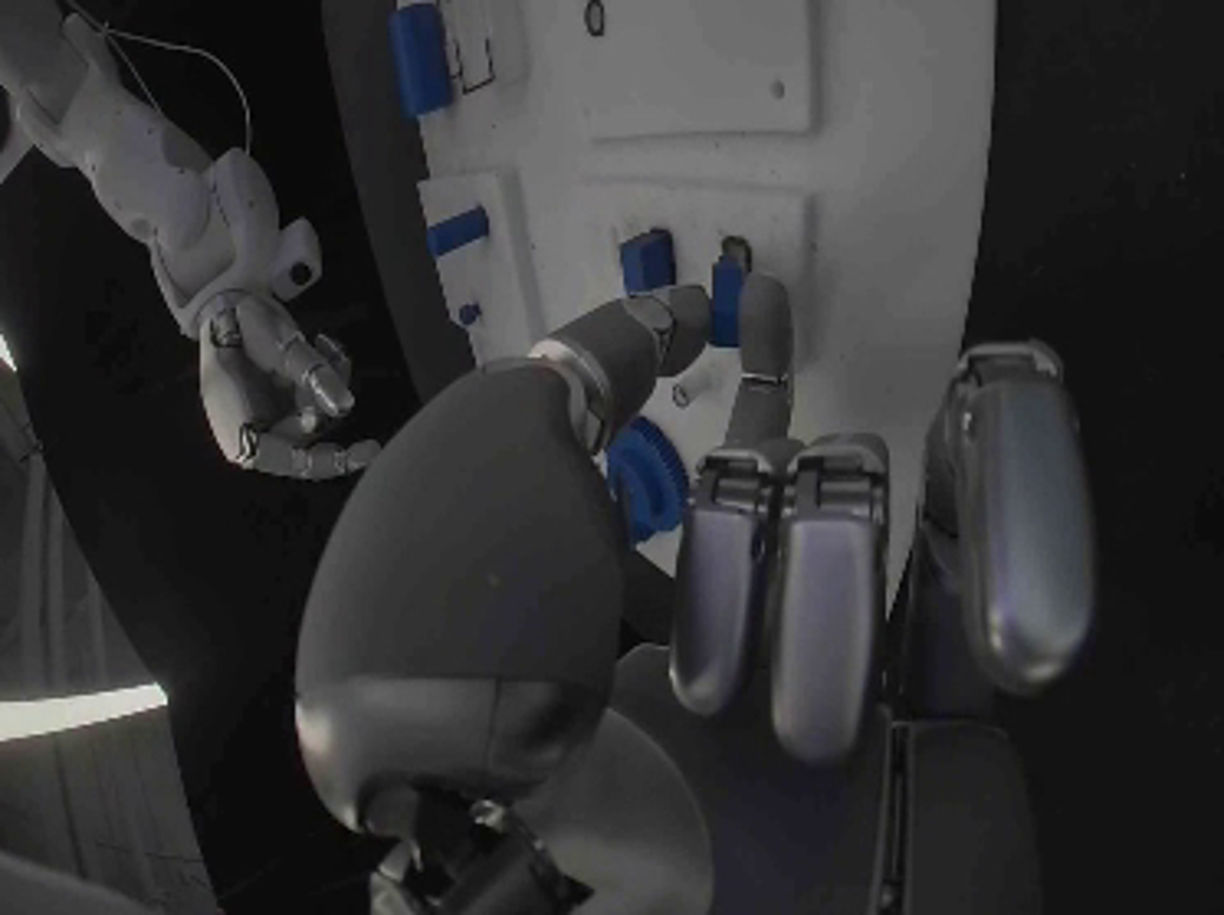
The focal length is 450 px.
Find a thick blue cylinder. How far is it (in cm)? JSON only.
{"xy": [418, 31], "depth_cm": 22.3}
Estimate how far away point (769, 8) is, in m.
0.106
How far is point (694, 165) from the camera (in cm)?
15.8
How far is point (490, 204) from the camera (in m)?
0.253
